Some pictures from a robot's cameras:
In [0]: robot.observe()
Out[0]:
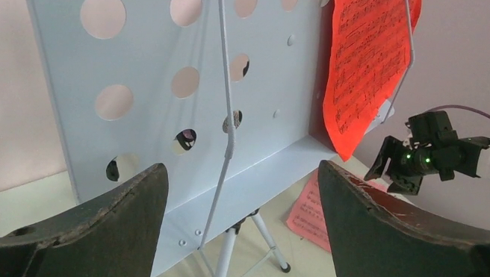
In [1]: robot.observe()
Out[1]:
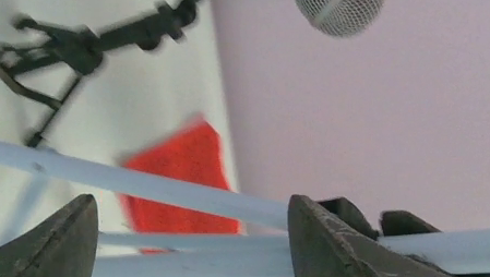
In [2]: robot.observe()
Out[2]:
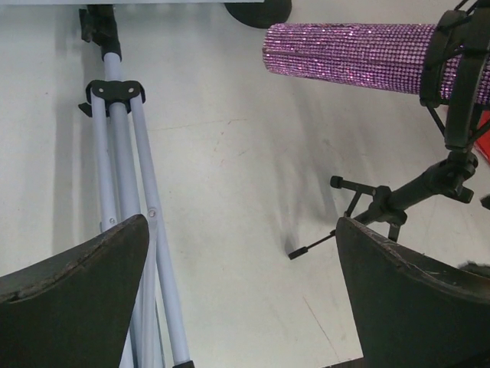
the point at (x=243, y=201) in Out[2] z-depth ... 15.8 inches
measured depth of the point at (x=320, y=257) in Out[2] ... 15.4 inches
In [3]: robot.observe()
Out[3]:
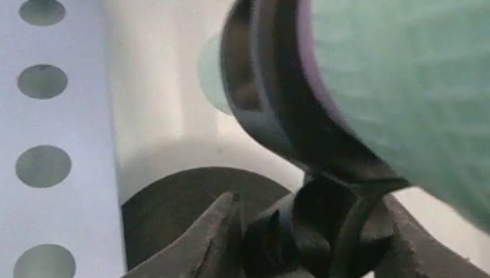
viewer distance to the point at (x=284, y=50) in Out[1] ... 35.7 inches
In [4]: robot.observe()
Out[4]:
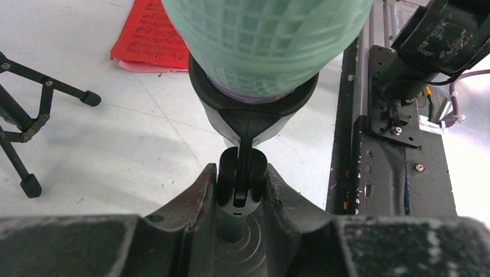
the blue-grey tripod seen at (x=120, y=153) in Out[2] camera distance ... 13.4 inches
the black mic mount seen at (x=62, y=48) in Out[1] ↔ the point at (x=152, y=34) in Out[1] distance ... 2.9 inches
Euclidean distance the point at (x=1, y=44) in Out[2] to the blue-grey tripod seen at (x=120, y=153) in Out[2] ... 9.8 inches
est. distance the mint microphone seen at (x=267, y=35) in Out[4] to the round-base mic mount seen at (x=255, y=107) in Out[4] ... 1.5 inches
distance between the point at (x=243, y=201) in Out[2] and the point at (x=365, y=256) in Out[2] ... 11.4 inches
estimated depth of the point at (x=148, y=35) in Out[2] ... 18.5 inches
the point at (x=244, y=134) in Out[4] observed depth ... 3.7 inches
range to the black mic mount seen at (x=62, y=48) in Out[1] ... 13.6 inches
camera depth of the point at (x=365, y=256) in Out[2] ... 4.5 inches
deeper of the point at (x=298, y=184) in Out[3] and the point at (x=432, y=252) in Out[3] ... The point at (x=298, y=184) in Out[3]
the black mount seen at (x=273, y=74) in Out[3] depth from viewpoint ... 3.3 inches
